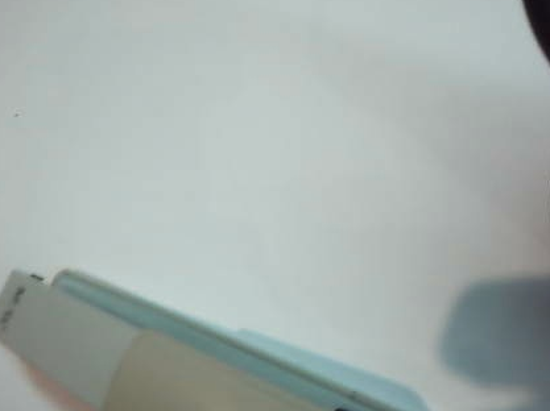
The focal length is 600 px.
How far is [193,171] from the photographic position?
0.23 meters

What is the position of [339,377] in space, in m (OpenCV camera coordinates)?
(0.019, 0.050, 0.176)

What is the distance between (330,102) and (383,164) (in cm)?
3.4

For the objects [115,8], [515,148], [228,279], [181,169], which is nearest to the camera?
[515,148]

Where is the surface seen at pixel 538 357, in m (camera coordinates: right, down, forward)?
(0.067, 0.039, 0.157)

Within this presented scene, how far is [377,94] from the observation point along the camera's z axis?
0.690ft

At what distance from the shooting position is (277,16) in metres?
0.25

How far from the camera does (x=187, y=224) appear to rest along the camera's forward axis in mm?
223

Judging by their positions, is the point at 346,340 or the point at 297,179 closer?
the point at 346,340

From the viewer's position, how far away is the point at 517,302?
0.17 metres

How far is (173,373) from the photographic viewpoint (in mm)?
137

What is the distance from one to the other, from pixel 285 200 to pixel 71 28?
169mm

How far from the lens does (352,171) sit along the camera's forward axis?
20.2 cm

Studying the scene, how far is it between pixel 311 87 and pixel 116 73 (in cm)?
10.2

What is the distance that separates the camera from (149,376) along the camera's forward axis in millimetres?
142

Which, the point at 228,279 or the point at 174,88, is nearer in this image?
the point at 228,279

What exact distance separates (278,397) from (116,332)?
5.7 cm

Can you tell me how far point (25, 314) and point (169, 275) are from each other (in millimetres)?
50

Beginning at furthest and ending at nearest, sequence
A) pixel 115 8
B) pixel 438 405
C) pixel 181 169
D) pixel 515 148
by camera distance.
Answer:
pixel 115 8 > pixel 181 169 > pixel 515 148 > pixel 438 405

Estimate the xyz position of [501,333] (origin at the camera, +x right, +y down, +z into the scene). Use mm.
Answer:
(60, 34, 163)

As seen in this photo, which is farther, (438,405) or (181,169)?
(181,169)

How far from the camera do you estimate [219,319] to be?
0.659 ft

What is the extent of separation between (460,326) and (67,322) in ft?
0.37
